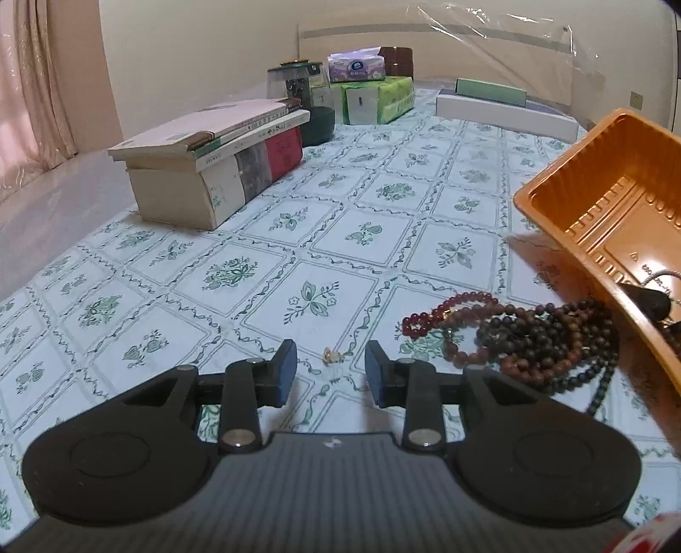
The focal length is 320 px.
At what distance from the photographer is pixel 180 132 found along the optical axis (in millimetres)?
313

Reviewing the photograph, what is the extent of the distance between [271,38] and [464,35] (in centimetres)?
103.8

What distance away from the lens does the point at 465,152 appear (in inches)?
18.40

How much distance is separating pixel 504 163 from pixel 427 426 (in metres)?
0.489

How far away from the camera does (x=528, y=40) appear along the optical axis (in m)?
1.027

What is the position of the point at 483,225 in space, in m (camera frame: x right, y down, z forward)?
(0.152, -0.046, 0.295)

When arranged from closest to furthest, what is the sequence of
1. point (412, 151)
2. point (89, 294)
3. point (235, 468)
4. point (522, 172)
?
point (235, 468), point (89, 294), point (522, 172), point (412, 151)

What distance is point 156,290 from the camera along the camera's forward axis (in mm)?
254

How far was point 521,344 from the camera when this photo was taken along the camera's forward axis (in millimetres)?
167

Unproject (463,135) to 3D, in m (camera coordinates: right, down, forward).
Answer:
(0.254, -0.263, 0.541)

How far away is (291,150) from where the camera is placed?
17.58 inches

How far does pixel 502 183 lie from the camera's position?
37.3 centimetres

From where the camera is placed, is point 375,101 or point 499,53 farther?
point 499,53

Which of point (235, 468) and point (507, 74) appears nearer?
point (235, 468)

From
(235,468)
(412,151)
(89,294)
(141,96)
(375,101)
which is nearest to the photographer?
(235,468)

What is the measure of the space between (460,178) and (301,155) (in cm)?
24.2

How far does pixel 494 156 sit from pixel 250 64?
143.4 centimetres

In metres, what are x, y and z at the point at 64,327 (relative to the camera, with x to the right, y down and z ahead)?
(-0.253, 0.054, 0.216)

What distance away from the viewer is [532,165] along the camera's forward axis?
0.426 m

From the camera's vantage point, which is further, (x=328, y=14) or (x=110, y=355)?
(x=328, y=14)

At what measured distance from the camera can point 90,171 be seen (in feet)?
2.297

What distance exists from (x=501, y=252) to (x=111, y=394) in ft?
1.088

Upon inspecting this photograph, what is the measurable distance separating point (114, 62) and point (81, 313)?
3.577 ft
